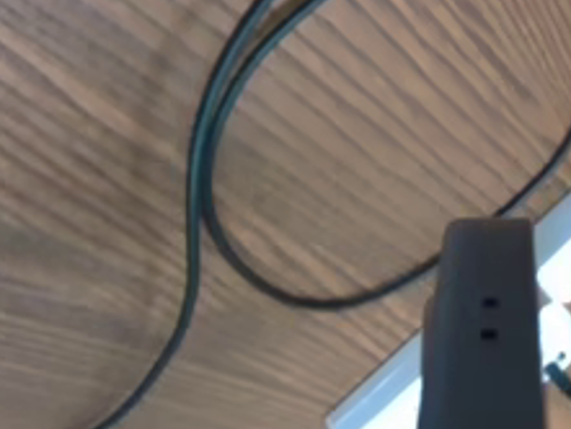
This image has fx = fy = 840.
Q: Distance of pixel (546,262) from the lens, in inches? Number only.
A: 17.3
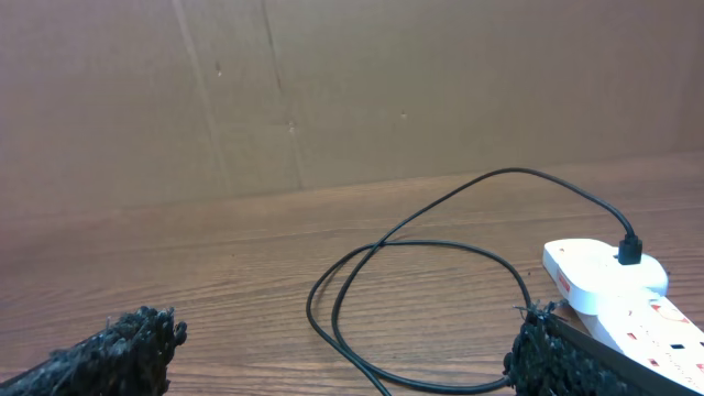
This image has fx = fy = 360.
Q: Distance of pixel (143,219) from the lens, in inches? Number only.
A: 25.7
